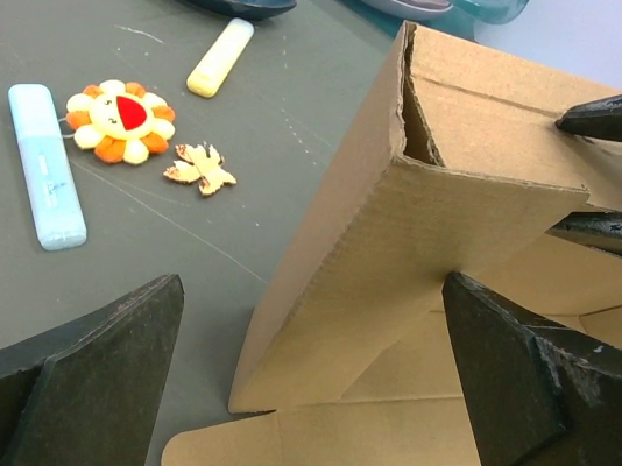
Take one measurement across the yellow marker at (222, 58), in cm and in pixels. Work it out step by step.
Physical span ≈ 2.2 cm
Edges: (209, 50), (233, 65)
Apparent span = √((233 - 209)² + (65 - 50)²) = 28 px
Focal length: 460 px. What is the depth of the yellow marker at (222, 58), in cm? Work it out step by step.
Depth = focal length · physical span / apparent span = 460 · 2.2 / 28 = 36.1 cm
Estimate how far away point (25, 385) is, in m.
0.07
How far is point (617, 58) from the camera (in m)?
0.58
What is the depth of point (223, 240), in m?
0.28
